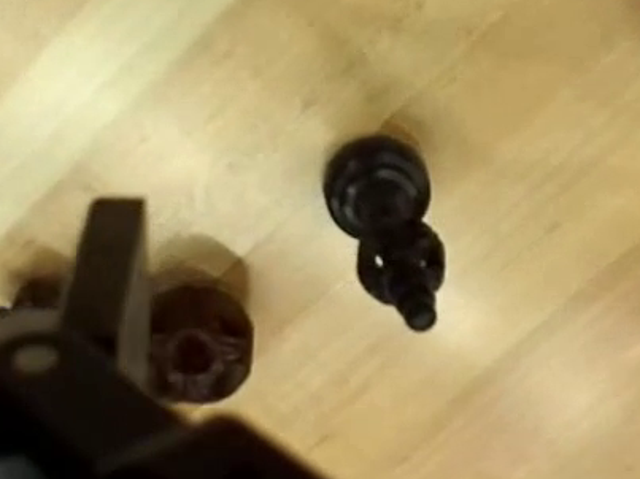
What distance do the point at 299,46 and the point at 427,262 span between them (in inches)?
2.60

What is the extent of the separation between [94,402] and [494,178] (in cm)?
22.1

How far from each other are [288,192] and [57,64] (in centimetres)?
7.0

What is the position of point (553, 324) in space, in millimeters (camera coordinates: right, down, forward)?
(66, 24, 340)

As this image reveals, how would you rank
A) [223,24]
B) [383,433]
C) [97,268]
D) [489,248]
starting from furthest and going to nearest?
[383,433] > [489,248] > [223,24] > [97,268]

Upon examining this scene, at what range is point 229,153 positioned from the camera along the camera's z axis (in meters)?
0.307

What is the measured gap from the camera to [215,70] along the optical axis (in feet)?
0.968

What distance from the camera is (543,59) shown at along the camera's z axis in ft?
0.987

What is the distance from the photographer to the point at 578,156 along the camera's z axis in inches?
12.39

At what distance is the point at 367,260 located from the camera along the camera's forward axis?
27.2 cm

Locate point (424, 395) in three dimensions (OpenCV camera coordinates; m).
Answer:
(0.030, 0.045, 0.349)

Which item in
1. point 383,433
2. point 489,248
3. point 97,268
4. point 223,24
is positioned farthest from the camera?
point 383,433

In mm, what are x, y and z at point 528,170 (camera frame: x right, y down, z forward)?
(55, -19, 316)

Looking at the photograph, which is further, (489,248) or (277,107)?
(489,248)

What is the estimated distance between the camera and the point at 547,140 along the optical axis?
0.312 metres

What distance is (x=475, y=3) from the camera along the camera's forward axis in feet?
0.959

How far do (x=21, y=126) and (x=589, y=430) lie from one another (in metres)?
0.190

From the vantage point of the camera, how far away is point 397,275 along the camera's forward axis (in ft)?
0.870

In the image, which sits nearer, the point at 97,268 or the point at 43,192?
the point at 97,268

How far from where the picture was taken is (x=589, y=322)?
1.117 ft

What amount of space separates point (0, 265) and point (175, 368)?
5.8cm

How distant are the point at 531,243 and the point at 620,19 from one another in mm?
67

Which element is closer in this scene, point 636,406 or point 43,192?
point 43,192
